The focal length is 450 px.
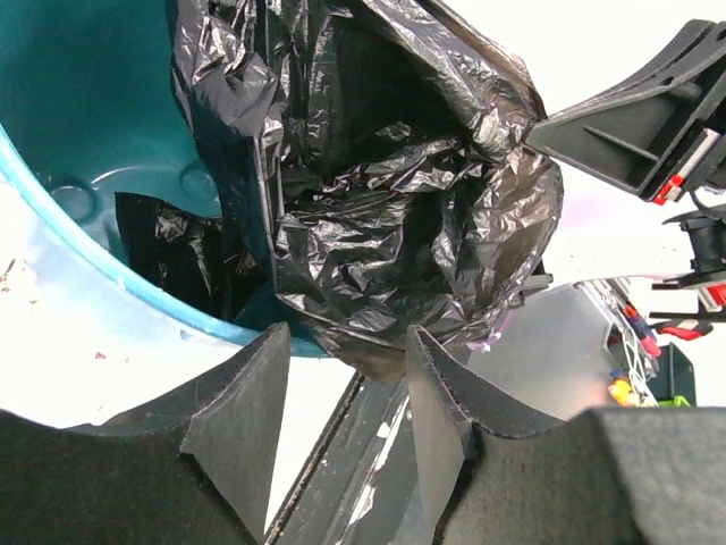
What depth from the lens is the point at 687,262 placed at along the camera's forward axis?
52.4 centimetres

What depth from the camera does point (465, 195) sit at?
0.24 meters

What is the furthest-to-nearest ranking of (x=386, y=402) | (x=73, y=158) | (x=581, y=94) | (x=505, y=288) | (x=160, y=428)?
(x=581, y=94), (x=386, y=402), (x=73, y=158), (x=505, y=288), (x=160, y=428)

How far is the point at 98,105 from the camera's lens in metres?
0.33

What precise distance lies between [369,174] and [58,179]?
27.9 centimetres

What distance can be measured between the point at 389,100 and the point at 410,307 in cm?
11.2

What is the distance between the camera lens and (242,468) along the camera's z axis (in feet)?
0.30

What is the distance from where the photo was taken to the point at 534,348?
71.8 centimetres

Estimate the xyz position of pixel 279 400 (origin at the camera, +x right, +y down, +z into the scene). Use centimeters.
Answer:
(-2.5, 3.5, 12.8)

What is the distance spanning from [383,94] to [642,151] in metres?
0.17

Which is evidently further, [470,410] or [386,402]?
[386,402]

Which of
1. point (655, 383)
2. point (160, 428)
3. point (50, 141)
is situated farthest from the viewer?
point (655, 383)

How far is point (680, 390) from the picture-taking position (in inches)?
86.99

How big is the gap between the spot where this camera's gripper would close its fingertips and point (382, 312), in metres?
0.05

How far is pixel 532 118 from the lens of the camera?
0.27 metres

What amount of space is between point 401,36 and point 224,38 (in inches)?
3.35

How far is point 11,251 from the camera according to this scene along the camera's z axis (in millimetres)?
337

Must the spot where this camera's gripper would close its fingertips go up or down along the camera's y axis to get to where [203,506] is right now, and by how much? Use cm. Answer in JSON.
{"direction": "down", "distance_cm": 1.7}

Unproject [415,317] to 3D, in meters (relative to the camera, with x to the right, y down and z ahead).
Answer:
(0.022, 0.018, 0.201)

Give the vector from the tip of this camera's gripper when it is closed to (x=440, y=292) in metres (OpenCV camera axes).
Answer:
(0.042, -0.012, 0.065)

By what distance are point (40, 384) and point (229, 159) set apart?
0.28 metres

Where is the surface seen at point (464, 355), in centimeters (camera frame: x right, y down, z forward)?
(13.5, 10.7, 61.3)

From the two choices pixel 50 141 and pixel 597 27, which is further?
pixel 597 27

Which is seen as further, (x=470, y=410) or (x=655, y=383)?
(x=655, y=383)

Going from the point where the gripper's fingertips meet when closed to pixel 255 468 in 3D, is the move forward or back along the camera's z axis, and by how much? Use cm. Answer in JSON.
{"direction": "back", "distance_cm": 4.8}

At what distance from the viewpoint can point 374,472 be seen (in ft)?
1.58

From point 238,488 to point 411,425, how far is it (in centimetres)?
46.5
